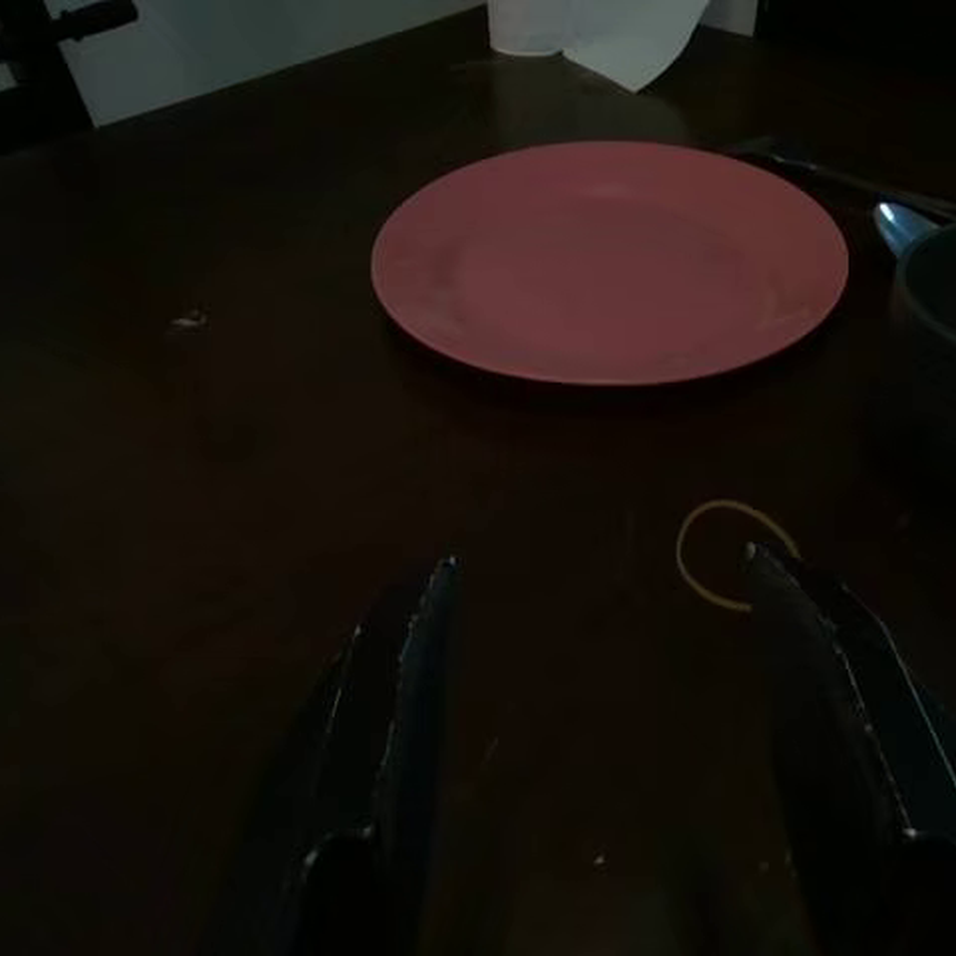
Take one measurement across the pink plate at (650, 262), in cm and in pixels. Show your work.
True size ~ 20.5 cm
Edges: (373, 262), (847, 262)
Size in pixels = 847 - 373 = 474 px
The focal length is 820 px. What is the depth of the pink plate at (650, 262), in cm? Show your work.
Distance = focal length * true size / size in pixels = 820 * 20.5 / 474 = 35.5 cm
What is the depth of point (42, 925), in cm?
18.3
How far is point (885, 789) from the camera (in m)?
0.067
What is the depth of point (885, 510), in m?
0.261
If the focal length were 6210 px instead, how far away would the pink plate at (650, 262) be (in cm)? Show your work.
Distance = focal length * true size / size in pixels = 6210 * 20.5 / 474 = 268.6 cm
